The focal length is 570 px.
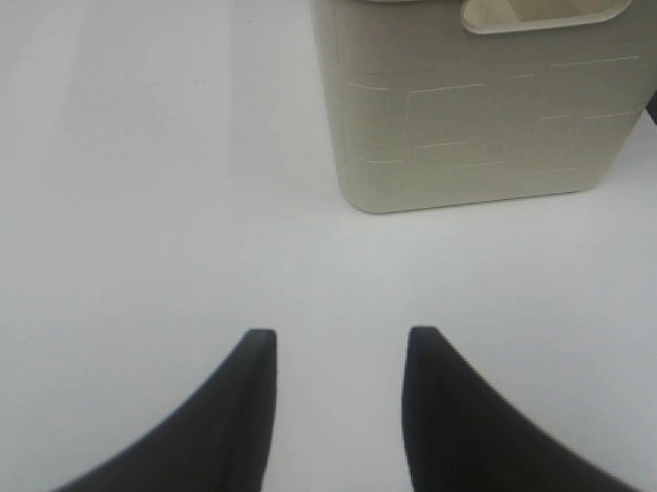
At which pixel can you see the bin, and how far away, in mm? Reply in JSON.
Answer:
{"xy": [479, 115], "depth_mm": 355}

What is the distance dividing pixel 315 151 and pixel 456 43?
0.202m

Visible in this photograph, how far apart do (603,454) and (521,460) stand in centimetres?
31.0

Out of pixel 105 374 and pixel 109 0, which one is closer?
pixel 105 374

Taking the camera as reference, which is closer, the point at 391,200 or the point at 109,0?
the point at 391,200

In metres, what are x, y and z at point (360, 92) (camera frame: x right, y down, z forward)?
(0.019, -0.091, 0.336)

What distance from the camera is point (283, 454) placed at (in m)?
0.345

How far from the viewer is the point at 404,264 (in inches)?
16.46

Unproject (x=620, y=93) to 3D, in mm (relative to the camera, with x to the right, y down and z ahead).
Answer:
(179, -94, 349)

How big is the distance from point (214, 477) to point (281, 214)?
0.385 meters

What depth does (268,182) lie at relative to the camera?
469mm

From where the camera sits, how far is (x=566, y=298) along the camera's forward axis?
0.397 metres

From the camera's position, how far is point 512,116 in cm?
35.9

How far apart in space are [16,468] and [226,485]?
0.332m

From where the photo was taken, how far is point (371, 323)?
392 mm

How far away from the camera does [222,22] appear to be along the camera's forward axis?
1.985ft

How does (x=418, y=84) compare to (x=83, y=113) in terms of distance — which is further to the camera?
(x=83, y=113)

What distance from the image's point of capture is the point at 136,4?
0.629 m
